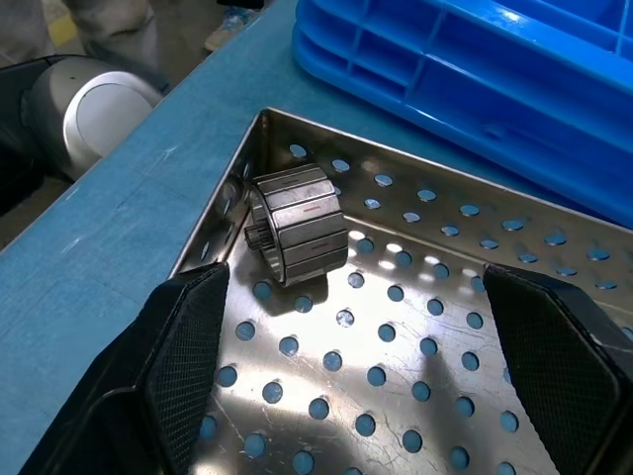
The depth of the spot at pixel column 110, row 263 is 12.2 centimeters.
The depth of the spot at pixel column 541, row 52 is 11.1 centimeters.
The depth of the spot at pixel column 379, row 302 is 12.8 centimeters.
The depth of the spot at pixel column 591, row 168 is 14.4 centimeters.
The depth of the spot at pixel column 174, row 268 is 9.0 centimeters.
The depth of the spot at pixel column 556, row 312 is 7.2 centimeters.
